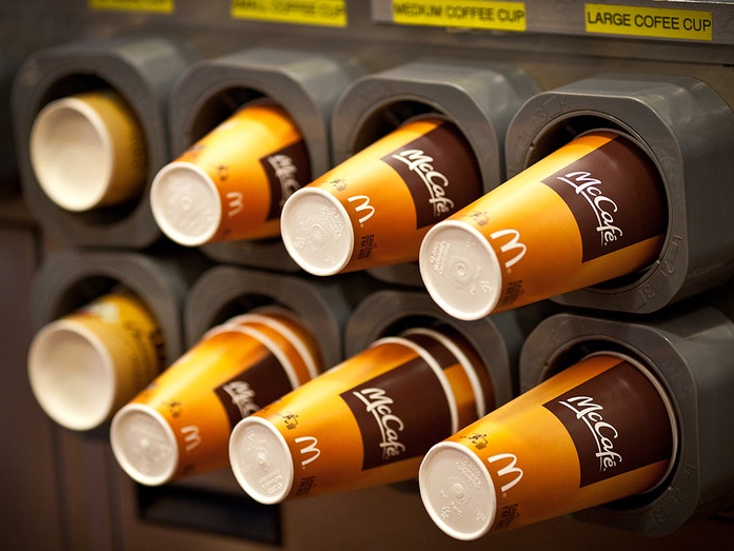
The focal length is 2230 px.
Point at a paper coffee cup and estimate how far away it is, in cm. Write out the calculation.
Location: (554, 451)
Edge pixels: (423, 504), (670, 402)
Size in pixels = √((670 − 423)² + (504 − 402)²) = 267 px
True size ≈ 13.4 cm
Distance from the camera = focal length × true size ÷ size in pixels = 2230 × 13.4 ÷ 267 = 111.9 cm
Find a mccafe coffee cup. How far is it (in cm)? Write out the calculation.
Location: (360, 419)
Edge pixels: (236, 476), (480, 365)
Size in pixels = √((480 − 236)² + (476 − 365)²) = 268 px
True size ≈ 14.3 cm
Distance from the camera = focal length × true size ÷ size in pixels = 2230 × 14.3 ÷ 268 = 119.0 cm
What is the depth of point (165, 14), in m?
1.350
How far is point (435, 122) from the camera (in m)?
1.209
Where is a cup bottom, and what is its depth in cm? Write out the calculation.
Location: (457, 491)
Edge pixels: (437, 444), (477, 537)
Size in pixels = √((477 − 437)² + (537 − 444)²) = 101 px
True size ≈ 5.1 cm
Distance from the camera = focal length × true size ÷ size in pixels = 2230 × 5.1 ÷ 101 = 112.6 cm
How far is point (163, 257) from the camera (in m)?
1.351
